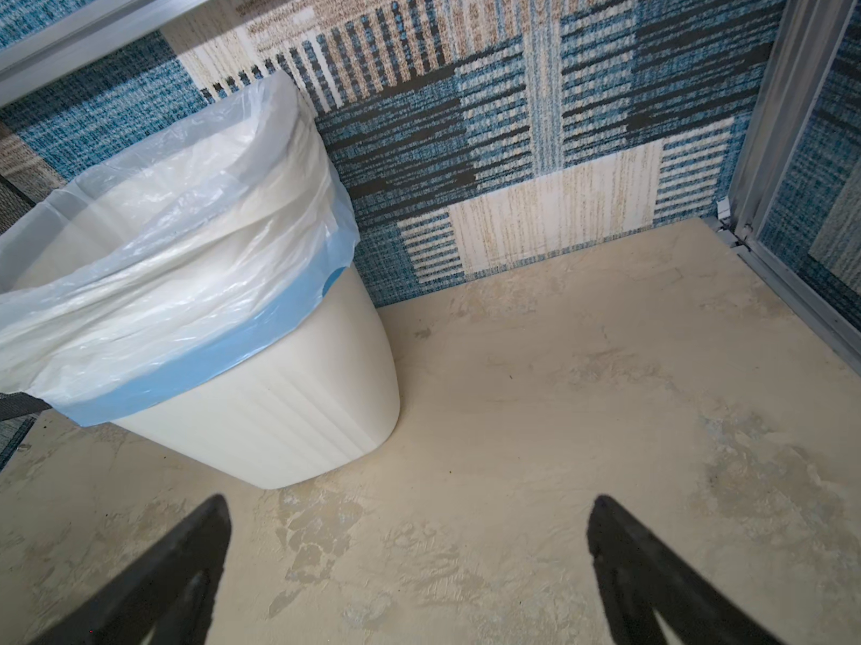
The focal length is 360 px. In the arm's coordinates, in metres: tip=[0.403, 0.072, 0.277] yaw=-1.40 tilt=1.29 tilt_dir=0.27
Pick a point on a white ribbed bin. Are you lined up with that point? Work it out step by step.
White ribbed bin: pixel (263, 425)
Going straight down, the gripper lands: below the image
Error right in the image: about -0.165 m
Error up in the image: about 0.126 m
Image right, in the arm's axes = (cos(yaw), sin(yaw)) = (cos(-1.40), sin(-1.40)) = (0.170, -0.985)
Image up, in the arm's axes = (-sin(yaw), cos(yaw)) = (0.985, 0.170)
Move = error right * image right + error up * image up = -0.165 * (0.170, -0.985) + 0.126 * (0.985, 0.170) = (0.096, 0.184) m
Target = tip + move = (0.403, 0.072) + (0.096, 0.184) = (0.499, 0.256) m
Length of the move = sqrt(0.096^2 + 0.184^2) = 0.208 m
Lined up (within 0.02 m)? 0.208 >= 0.02, so no
